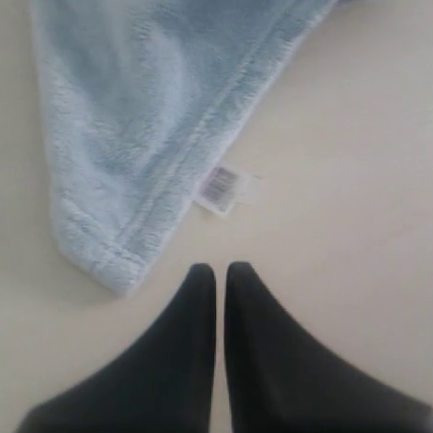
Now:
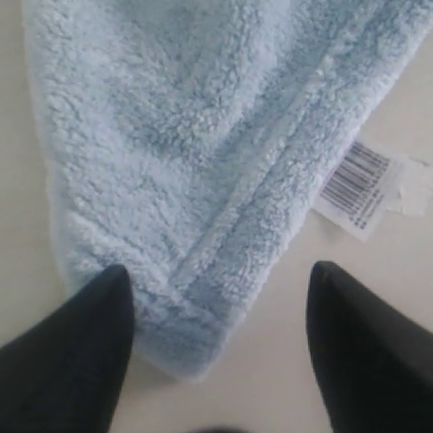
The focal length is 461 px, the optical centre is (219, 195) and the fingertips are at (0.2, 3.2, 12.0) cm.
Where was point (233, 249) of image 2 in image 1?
[151, 221]
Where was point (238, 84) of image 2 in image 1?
[151, 134]
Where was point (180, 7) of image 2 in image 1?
[122, 97]
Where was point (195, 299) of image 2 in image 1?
[129, 249]
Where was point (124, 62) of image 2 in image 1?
[93, 125]
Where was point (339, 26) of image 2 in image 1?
[206, 106]
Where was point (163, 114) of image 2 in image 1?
[113, 150]
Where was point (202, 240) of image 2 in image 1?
[134, 218]
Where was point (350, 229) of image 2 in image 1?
[216, 212]
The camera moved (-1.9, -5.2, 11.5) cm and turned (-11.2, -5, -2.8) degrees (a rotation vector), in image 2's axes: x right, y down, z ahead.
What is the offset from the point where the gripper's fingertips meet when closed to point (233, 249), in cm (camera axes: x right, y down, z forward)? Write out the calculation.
In image 1: (151, 221)
Lens distortion: small
Without the rotation = (151, 221) rotated by (11.2, 5, 2.8) degrees = (192, 128)
Shift in y = 128 − 249 = -121 px
Pixels from centre = 128 − 195 = -67 px
Depth = (focal length × move down − pixels from centre × move ahead) / shift = (461 × (-5.2) − (-67) × 11.5) / (-121) = (-2397.2 − (-770.5)) / (-121) = -1626.7 / (-121) = 13.4 cm
Right of the camera = (x − centre x) × depth / focal length = (233 − 219) × 13.4 / 461 = 0.4 cm
Down from the camera = (y − centre y) × depth / focal length = (249 − 195) × 13.4 / 461 = 1.6 cm
Offset = (right, down, depth) − fingertips = (0.4, 1.6, 13.4) − (0.2, 3.2, 12.0) = (0.2, -1.6, 1.4) cm
Would the fingertips close on that exact spot? no
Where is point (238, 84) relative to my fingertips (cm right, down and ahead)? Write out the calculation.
In image 1: (151, 134)
Lens distortion: small
Without the rotation = (151, 134) rotated by (11.2, 5, 2.8) degrees = (195, 37)
Shift in y = 37 − 84 = -47 px
Pixels from centre = 37 − 195 = -158 px
Depth = (focal length × move down − pixels from centre × move ahead) / shift = (461 × (-5.2) − (-158) × 11.5) / (-47) = (-2397.2 − (-1817)) / (-47) = -580.2 / (-47) = 12.3 cm
Right of the camera = (x − centre x) × depth / focal length = (238 − 219) × 12.3 / 461 = 0.5 cm
Down from the camera = (y − centre y) × depth / focal length = (84 − 195) × 12.3 / 461 = -3.0 cm
Offset = (right, down, depth) − fingertips = (0.5, -3.0, 12.3) − (0.2, 3.2, 12.0) = (0.3, -6.2, 0.3) cm
Would the fingertips close on that exact spot? no
